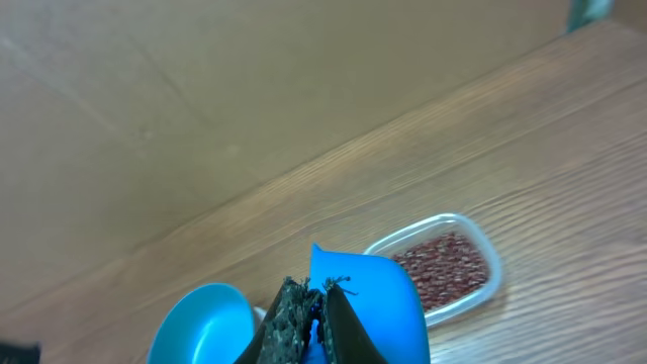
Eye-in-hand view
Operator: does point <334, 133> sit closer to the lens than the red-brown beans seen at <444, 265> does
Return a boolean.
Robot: false
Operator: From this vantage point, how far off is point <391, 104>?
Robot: The camera is 64.3 centimeters from point <391, 104>.
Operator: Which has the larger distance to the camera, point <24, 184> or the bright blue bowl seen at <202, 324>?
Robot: Point <24, 184> is the more distant one.
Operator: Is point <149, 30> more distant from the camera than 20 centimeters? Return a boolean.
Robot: true
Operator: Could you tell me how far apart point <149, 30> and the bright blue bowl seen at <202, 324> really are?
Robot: approx 43.9 centimeters
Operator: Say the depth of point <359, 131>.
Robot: The depth is 67.2 centimeters.
